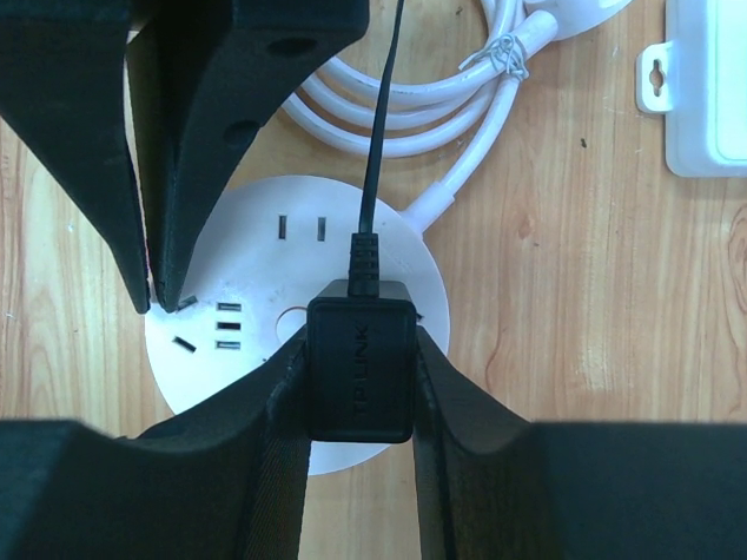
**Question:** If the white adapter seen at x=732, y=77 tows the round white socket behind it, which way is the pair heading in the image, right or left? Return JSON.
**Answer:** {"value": "right"}

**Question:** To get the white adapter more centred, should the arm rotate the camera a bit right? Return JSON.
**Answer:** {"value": "yes"}

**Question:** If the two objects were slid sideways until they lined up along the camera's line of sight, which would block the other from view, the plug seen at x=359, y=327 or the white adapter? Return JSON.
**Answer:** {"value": "the plug"}

